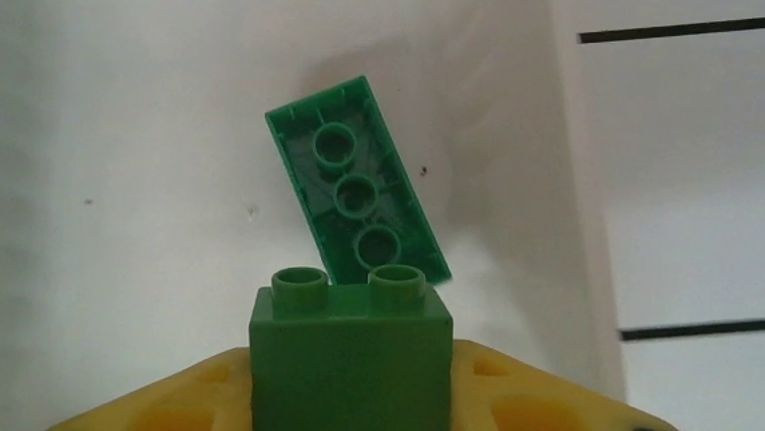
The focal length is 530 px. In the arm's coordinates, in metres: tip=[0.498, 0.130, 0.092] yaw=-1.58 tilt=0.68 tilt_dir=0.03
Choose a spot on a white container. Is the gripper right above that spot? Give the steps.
White container: pixel (111, 123)
Where the gripper would land: (348, 377)
Offset right in the image ≈ -0.080 m
Offset up in the image ≈ 0.072 m
Image right, in the arm's axes = (cos(yaw), sin(yaw)) = (cos(-1.58), sin(-1.58)) = (-0.009, -1.000)
Image up, in the arm's axes = (-sin(yaw), cos(yaw)) = (1.000, -0.009)
Move = offset right × image right + offset up × image up = -0.080 × (-0.009, -1.000) + 0.072 × (1.000, -0.009) = (0.073, 0.079) m
New position = tip + move = (0.498, 0.130) + (0.073, 0.079) = (0.571, 0.209) m
Length of the move = √(0.073² + 0.079²) = 0.108 m
Lined up (within 0.02 m)? 0.108 ≥ 0.02, so no
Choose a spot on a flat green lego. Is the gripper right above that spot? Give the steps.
Flat green lego: pixel (357, 184)
Where the gripper would land: (348, 377)
Offset right in the image ≈ 0.003 m
Offset up in the image ≈ 0.046 m
Image right, in the arm's axes = (cos(yaw), sin(yaw)) = (cos(-1.58), sin(-1.58)) = (-0.009, -1.000)
Image up, in the arm's axes = (-sin(yaw), cos(yaw)) = (1.000, -0.009)
Move = offset right × image right + offset up × image up = 0.003 × (-0.009, -1.000) + 0.046 × (1.000, -0.009) = (0.046, -0.003) m
New position = tip + move = (0.498, 0.130) + (0.046, -0.003) = (0.544, 0.127) m
Length of the move = √(0.046² + (-0.003)²) = 0.046 m
Lined up (within 0.02 m)? 0.046 ≥ 0.02, so no
